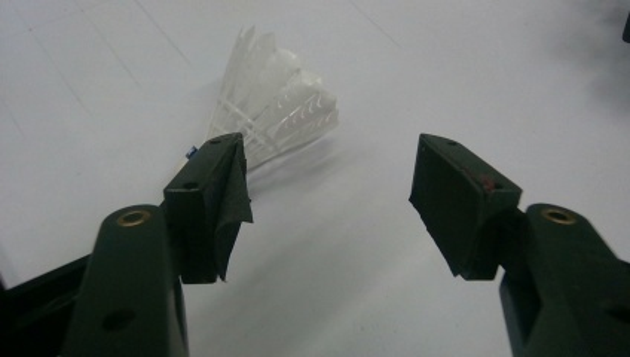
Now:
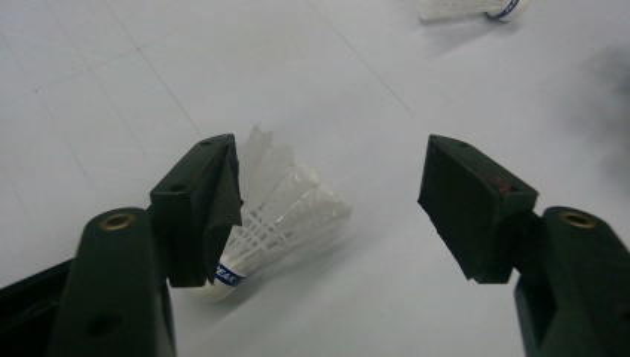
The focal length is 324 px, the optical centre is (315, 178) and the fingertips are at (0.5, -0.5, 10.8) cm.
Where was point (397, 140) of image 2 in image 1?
[384, 69]
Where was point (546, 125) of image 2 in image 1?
[532, 54]
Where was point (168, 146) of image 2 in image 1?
[160, 76]
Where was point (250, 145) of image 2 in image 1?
[235, 48]
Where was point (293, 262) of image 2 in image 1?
[283, 176]
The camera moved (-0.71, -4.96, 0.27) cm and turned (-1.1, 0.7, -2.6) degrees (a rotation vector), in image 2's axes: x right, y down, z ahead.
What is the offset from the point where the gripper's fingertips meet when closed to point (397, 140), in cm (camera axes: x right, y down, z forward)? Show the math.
Same point in image 1: (384, 69)
Lens distortion: small
Without the rotation = (384, 69) rotated by (1.1, -0.7, 2.6) degrees = (385, 66)
Shift in y = 66 − 140 = -74 px
Pixels from centre = 66 − 178 = -112 px
Depth = (focal length × move down − pixels from centre × move ahead) ÷ shift = (324 × (-4.96) − (-112) × 0.27) ÷ (-74) = (-1607.04 − (-30.24)) ÷ (-74) = -1576.8 ÷ (-74) = 21.3 cm
Right of the camera = (x − centre x) × depth ÷ focal length = (397 − 315) × 21.3 ÷ 324 = 5.4 cm
Down from the camera = (y − centre y) × depth ÷ focal length = (140 − 178) × 21.3 ÷ 324 = -2.5 cm
Offset = (right, down, depth) − fingertips = (5.4, -2.5, 21.3) − (0.5, -0.5, 10.8) = (4.9, -2.0, 10.5) cm
If I closed now, would that point be between the fingertips? no
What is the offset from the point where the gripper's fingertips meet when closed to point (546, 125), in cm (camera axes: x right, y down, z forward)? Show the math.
Same point in image 1: (532, 54)
Lens distortion: small
Without the rotation = (532, 54) rotated by (1.1, -0.7, 2.6) degrees = (533, 58)
Shift in y = 58 − 125 = -67 px
Pixels from centre = 58 − 178 = -120 px
Depth = (focal length × move down − pixels from centre × move ahead) ÷ shift = (324 × (-4.96) − (-120) × 0.27) ÷ (-67) = (-1607.04 − (-32.4)) ÷ (-67) = -1574.64 ÷ (-67) = 23.5 cm
Right of the camera ≈ 16.9 cm
Down from the camera ≈ -3.9 cm
Offset = (right, down, depth) − fingertips = (16.9, -3.9, 23.5) − (0.5, -0.5, 10.8) = (16.4, -3.4, 12.7) cm
If I closed now, would that point be between the fingertips? no
